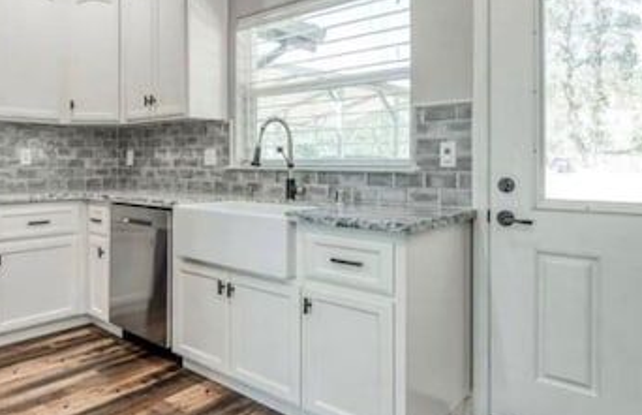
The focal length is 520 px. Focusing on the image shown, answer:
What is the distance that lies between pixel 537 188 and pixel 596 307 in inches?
18.7

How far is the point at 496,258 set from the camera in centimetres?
234

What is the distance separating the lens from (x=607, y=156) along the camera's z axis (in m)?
2.09

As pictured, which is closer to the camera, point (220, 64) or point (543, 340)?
point (543, 340)

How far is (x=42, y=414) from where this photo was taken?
2.26 metres

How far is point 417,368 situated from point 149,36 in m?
2.53

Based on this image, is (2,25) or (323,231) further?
(2,25)

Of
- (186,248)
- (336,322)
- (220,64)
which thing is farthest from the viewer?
(220,64)

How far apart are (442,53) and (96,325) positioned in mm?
2733

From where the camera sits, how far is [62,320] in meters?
3.30

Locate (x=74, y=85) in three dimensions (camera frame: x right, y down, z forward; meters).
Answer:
(-1.74, -0.85, 3.41)

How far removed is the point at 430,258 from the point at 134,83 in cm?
233

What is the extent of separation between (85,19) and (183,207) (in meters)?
1.75

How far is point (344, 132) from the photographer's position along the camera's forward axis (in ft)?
9.33

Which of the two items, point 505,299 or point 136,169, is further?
point 136,169

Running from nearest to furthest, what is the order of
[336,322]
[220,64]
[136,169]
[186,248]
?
1. [336,322]
2. [186,248]
3. [220,64]
4. [136,169]

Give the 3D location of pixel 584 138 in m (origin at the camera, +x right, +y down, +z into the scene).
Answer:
(0.99, -0.28, 2.14)

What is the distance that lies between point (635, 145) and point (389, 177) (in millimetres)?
979

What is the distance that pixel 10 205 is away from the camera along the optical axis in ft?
9.67

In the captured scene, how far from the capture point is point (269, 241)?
2261mm

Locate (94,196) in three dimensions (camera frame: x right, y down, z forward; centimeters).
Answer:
(-149, -7, 328)

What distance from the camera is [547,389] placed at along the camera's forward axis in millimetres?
2286

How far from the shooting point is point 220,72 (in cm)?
323
